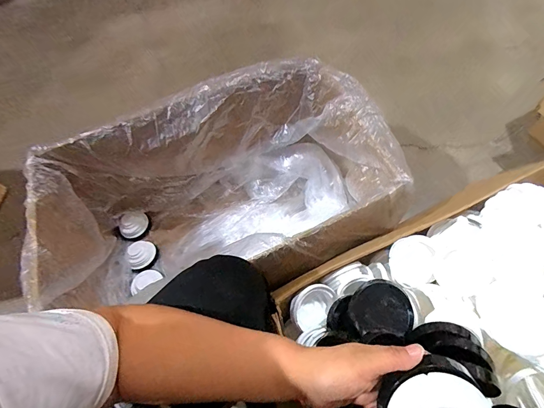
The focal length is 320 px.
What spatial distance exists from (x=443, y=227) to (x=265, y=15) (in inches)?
45.47

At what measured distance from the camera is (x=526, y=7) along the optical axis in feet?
4.080

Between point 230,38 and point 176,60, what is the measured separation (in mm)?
225

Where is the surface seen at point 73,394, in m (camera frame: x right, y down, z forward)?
(-0.156, 0.150, 0.269)

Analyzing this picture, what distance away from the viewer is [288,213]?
0.880m

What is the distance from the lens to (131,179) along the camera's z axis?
2.748 ft

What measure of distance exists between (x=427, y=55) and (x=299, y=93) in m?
0.700

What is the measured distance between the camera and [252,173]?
0.905 meters

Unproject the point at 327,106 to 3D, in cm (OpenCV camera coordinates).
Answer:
(12.2, -20.9, 68.8)

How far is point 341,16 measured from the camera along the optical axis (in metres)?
1.351

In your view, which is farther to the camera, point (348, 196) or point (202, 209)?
point (202, 209)

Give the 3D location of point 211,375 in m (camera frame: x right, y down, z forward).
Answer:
(-0.056, 0.163, 0.313)

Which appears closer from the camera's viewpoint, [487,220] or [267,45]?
[487,220]

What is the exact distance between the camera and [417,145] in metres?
0.994

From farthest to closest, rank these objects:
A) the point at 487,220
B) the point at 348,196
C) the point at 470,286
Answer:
the point at 348,196 → the point at 487,220 → the point at 470,286

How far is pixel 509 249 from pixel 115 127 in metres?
0.774

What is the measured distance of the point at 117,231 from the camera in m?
0.905

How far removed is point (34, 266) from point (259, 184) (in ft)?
1.672

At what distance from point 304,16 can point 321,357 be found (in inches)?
55.44

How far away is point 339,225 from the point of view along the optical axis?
0.582m

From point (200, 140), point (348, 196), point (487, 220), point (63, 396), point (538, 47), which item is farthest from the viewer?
point (538, 47)

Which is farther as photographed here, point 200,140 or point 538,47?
point 538,47

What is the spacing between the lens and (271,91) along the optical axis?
72.0 centimetres
